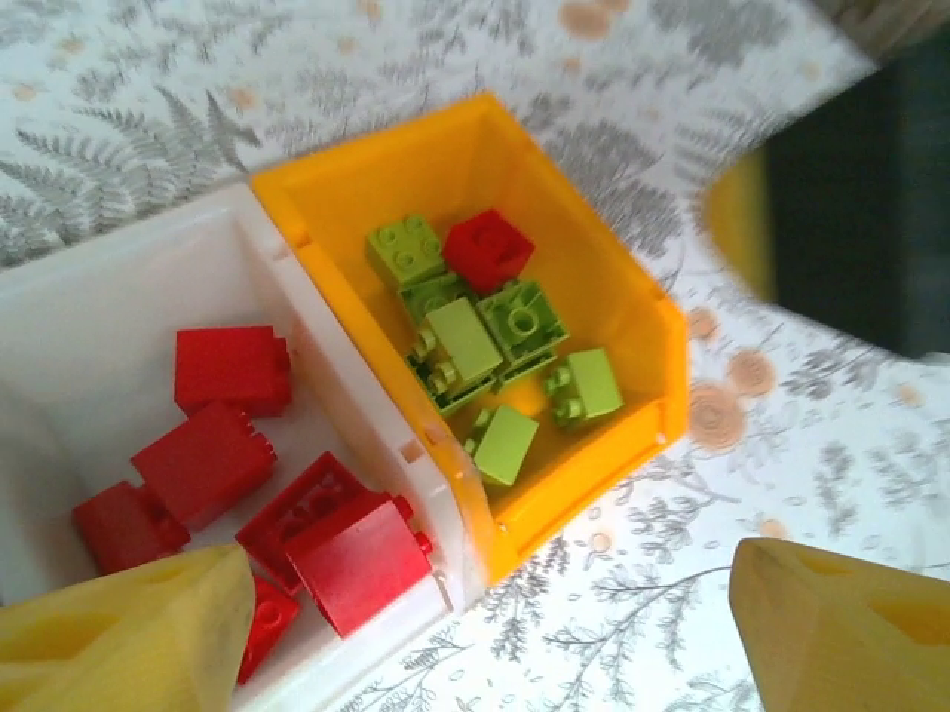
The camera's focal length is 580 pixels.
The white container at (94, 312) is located 7.6 in from the end effector's fingertips.
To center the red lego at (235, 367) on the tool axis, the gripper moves 4.0 in left and 1.4 in down.
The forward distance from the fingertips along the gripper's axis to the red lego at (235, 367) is 5.5 in.
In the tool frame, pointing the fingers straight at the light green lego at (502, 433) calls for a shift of 0.3 in right and 2.6 in down.
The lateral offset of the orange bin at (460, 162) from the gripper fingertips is 0.5 in left.
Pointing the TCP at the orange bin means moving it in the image up.
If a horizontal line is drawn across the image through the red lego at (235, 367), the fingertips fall below it.
